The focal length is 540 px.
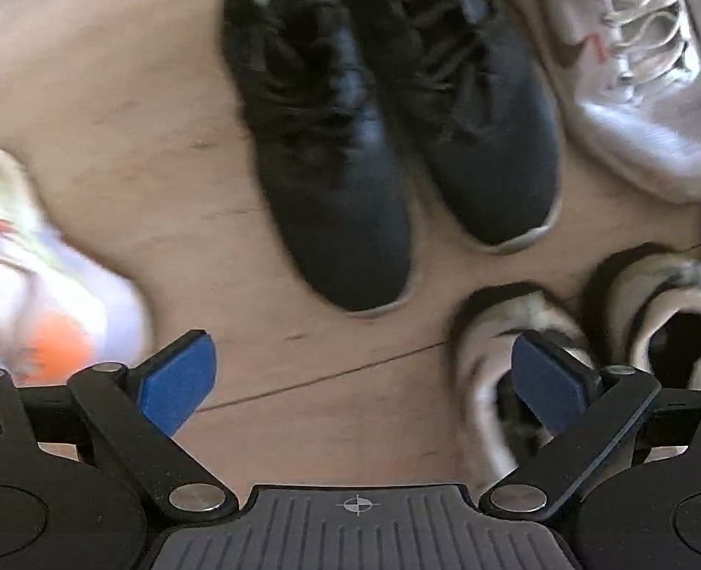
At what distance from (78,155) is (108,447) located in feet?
1.282

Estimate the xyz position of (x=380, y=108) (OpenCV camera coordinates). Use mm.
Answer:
(16, -95, 284)

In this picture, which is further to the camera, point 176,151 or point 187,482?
point 176,151

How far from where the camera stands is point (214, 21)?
36.6cm

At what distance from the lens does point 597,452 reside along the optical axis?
0.072 m

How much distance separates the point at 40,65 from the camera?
0.399m

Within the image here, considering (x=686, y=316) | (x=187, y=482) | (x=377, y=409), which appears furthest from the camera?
(x=377, y=409)

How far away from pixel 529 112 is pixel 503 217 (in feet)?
0.197

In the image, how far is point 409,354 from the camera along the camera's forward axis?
35.2 cm

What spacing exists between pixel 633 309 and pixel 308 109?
0.648ft

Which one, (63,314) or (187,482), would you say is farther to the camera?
(63,314)

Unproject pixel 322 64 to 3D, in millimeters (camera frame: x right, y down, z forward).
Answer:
(-15, -111, 260)

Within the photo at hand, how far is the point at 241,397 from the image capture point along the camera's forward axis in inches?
15.00

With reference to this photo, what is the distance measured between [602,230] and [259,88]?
225 mm

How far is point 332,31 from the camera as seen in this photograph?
254 millimetres

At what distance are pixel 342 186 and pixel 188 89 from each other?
0.170 m

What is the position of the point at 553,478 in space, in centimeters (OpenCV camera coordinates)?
(2.7, 2.7, 6.8)

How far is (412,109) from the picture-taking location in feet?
0.908

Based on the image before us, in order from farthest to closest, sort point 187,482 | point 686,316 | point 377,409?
point 377,409 → point 686,316 → point 187,482

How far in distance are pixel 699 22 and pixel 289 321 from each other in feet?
1.071

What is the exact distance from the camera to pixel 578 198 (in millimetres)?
318

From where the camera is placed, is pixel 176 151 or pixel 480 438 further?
pixel 176 151

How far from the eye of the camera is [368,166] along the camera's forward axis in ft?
0.943
